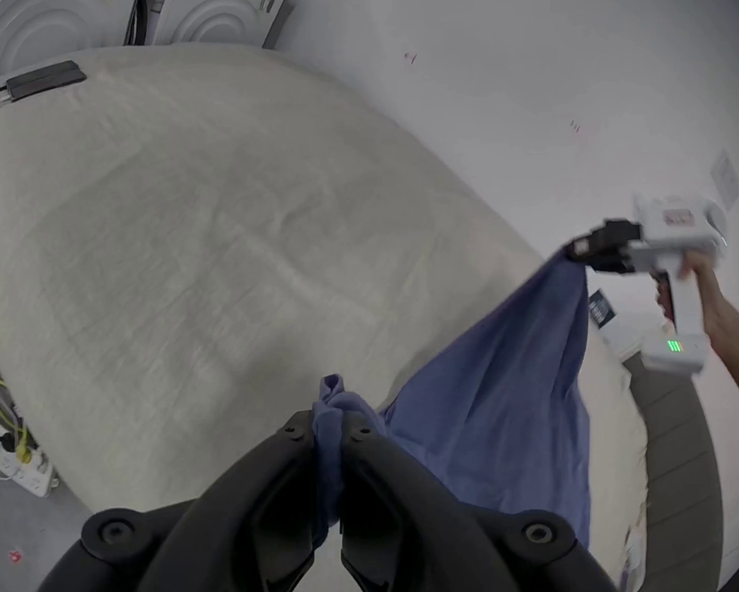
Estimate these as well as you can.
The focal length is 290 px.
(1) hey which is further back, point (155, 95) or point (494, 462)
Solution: Point (155, 95).
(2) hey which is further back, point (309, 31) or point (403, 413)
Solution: Point (309, 31).
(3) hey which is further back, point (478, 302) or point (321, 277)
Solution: Point (478, 302).
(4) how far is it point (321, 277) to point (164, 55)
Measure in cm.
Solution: Approx. 72.3 cm.
